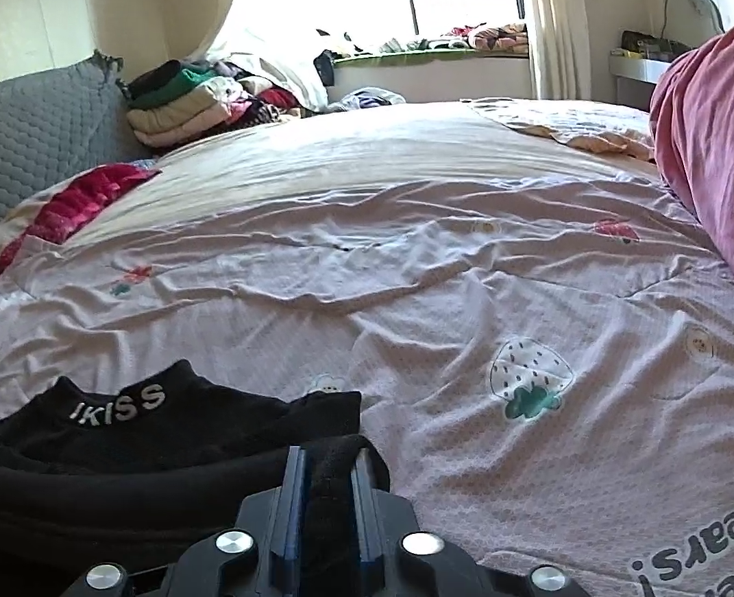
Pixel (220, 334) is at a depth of 35.9 cm.
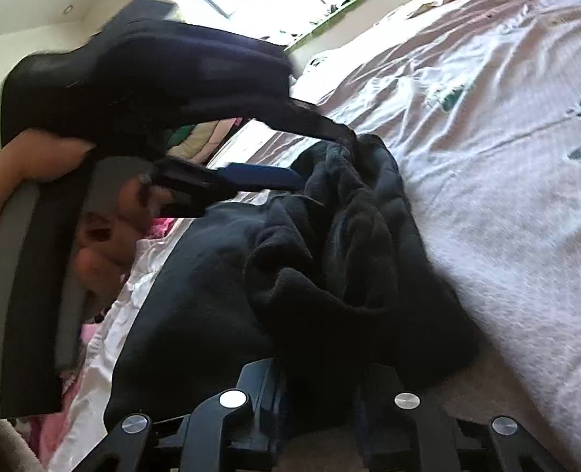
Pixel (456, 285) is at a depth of 10.9 cm.
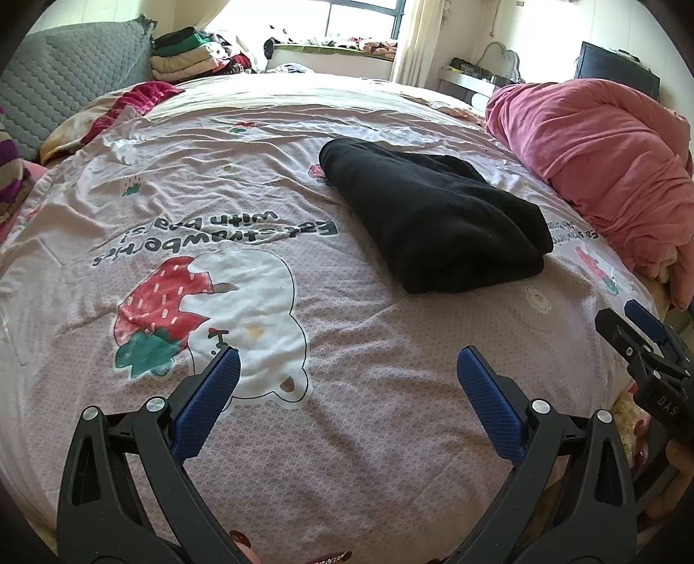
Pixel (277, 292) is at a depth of 19.6 cm.
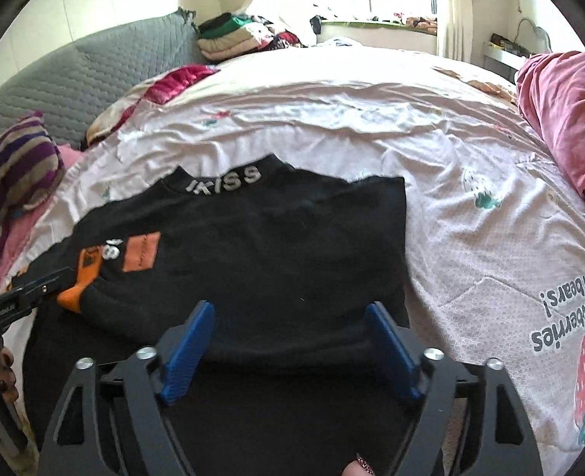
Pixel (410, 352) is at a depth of 6.9 cm.
